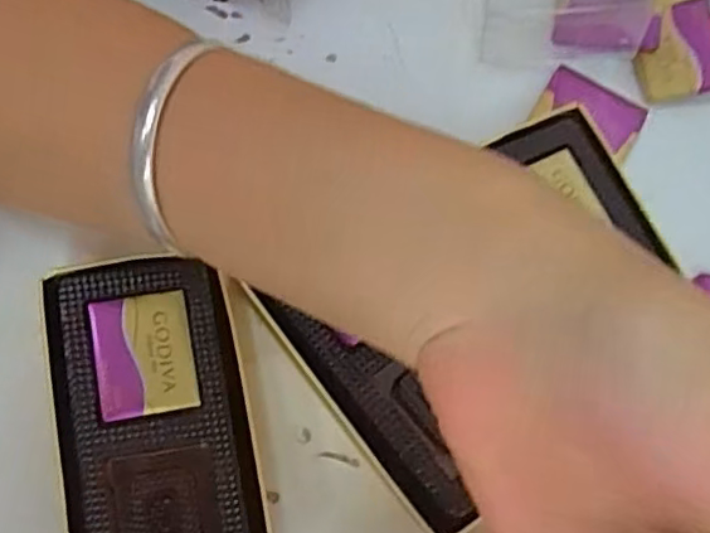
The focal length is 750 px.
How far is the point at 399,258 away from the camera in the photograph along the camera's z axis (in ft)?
0.54

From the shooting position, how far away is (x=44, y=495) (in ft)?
0.79

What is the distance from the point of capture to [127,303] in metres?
0.23

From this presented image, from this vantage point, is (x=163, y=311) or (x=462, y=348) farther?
(x=163, y=311)

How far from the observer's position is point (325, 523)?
0.838 ft

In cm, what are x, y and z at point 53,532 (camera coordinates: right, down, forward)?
(-10.3, 9.1, 23.7)

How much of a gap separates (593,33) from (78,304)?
226 mm

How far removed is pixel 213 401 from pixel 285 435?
0.04m

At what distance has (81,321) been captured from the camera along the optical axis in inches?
9.02

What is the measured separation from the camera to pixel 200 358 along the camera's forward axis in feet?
0.77

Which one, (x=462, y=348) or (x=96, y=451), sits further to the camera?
(x=96, y=451)

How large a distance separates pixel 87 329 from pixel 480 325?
13.3 centimetres

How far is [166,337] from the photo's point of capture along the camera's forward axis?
0.23 meters

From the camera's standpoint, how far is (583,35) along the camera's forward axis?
12.69 inches

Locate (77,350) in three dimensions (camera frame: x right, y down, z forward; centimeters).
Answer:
(-8.9, 2.7, 22.7)

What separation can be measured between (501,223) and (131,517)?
0.476 feet

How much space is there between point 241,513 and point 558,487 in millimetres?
107

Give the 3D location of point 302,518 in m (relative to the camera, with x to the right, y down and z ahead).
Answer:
(-0.018, 0.088, 0.254)

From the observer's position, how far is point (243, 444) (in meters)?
0.23

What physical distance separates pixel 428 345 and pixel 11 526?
0.540ft
